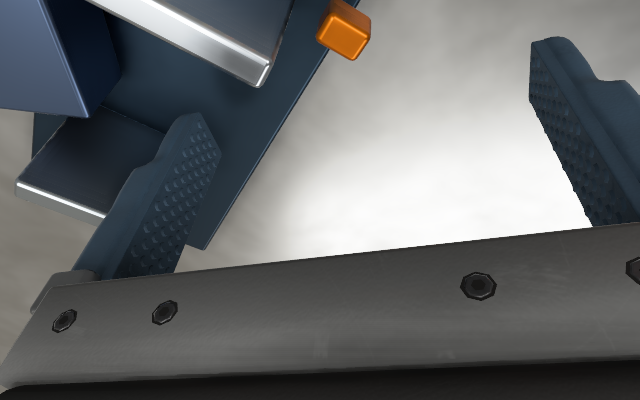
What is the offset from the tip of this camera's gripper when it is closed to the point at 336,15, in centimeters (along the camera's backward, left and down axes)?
(3.2, 0.8, -1.7)

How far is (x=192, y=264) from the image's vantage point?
11.68 inches

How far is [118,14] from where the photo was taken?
103mm

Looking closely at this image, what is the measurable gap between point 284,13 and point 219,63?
1.16 inches

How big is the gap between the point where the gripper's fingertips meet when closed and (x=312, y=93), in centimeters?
4.3

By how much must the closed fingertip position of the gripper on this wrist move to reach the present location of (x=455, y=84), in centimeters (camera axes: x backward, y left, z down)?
(-2.8, -4.3, -1.4)

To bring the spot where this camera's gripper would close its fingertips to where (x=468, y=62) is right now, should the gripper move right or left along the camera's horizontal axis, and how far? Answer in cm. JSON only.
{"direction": "right", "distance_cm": 4.6}

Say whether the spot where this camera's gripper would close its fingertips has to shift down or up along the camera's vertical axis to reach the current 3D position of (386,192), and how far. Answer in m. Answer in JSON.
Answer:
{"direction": "down", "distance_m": 0.029}

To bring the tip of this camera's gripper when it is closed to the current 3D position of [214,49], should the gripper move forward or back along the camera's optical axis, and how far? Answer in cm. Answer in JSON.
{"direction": "back", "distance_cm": 4.4}

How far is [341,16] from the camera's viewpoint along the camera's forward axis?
0.12 metres

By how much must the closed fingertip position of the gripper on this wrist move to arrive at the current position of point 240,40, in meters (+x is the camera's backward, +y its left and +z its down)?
(0.044, 0.032, -0.006)

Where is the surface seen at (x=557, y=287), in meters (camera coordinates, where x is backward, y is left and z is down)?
(-0.058, -0.031, 0.012)

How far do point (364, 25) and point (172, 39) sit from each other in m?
0.05

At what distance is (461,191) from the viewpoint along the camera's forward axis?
0.22 metres

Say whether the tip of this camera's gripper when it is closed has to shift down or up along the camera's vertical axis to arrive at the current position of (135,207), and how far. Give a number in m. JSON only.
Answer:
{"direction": "down", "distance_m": 0.035}

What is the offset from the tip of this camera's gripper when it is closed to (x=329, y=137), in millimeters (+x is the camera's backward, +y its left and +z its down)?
(-55, 8, 3)

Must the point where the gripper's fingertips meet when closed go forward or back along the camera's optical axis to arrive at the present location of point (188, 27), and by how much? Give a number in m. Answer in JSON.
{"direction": "back", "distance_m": 0.047}

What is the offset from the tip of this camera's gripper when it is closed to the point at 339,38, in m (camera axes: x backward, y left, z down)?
(0.028, 0.007, -0.012)

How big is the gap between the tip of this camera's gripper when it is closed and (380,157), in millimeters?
64

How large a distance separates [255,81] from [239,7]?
21mm
